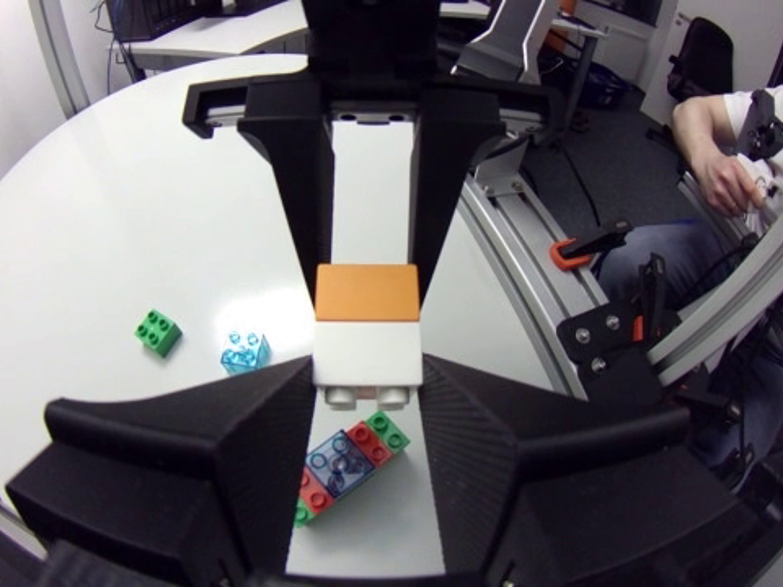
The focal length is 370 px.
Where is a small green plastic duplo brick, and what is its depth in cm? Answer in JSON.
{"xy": [159, 333], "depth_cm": 28.5}
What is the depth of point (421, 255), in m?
0.129
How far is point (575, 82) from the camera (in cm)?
143.1
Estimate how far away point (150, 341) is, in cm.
27.6
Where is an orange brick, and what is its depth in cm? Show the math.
Pixel: (366, 292)
Edges: (317, 292), (416, 292)
Apparent span = 416 − 317 = 99 px
Real span ≈ 3.0 cm
Depth = focal length × real span ÷ apparent span = 370 × 3.0 ÷ 99 = 11.2 cm
